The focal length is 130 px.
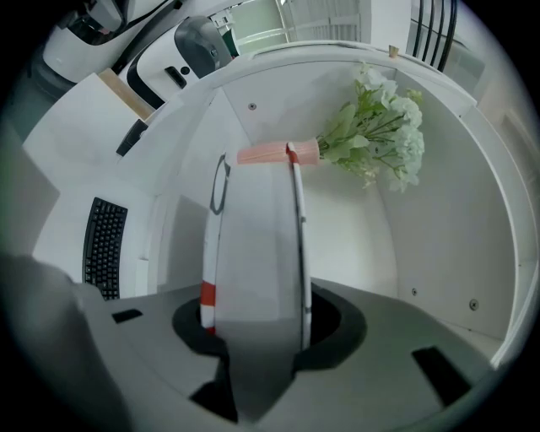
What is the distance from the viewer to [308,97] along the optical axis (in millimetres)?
168

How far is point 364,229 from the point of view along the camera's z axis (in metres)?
0.242

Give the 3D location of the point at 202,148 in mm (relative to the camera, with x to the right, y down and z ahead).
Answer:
(-77, -76, 128)

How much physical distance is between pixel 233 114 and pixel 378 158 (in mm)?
241

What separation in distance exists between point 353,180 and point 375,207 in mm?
85

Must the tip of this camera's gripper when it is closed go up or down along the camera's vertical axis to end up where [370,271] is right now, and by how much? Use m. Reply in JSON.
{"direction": "down", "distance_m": 0.066}

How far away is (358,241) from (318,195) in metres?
0.138

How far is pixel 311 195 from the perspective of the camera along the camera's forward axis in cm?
29.9

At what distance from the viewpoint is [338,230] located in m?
0.257

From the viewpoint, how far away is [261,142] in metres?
0.265

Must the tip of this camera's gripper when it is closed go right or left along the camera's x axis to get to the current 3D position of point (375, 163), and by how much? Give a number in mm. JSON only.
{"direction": "right", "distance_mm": 146}

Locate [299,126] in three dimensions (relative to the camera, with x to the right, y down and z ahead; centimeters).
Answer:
(6.1, -17.8, 22.4)

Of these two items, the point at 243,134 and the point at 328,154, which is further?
the point at 243,134

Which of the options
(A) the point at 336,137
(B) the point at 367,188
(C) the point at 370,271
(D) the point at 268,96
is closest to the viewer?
(A) the point at 336,137

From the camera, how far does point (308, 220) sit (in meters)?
0.282

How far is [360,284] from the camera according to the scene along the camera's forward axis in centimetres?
20.8

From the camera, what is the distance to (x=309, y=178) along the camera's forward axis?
0.315 meters

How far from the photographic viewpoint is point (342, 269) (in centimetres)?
23.0

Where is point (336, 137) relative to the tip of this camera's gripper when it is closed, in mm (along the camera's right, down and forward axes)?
(98, -157, 41)

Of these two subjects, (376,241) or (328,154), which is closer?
(328,154)

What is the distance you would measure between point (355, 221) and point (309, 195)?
0.404 ft

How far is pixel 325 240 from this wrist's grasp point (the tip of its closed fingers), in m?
0.196

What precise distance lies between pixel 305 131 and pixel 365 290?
0.353 m

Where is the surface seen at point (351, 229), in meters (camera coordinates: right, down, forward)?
(0.178, 0.033, 0.250)

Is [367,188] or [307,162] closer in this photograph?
[307,162]

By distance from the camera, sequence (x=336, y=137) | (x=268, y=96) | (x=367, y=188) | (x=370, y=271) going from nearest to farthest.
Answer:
(x=336, y=137)
(x=268, y=96)
(x=370, y=271)
(x=367, y=188)

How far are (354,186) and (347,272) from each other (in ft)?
0.655
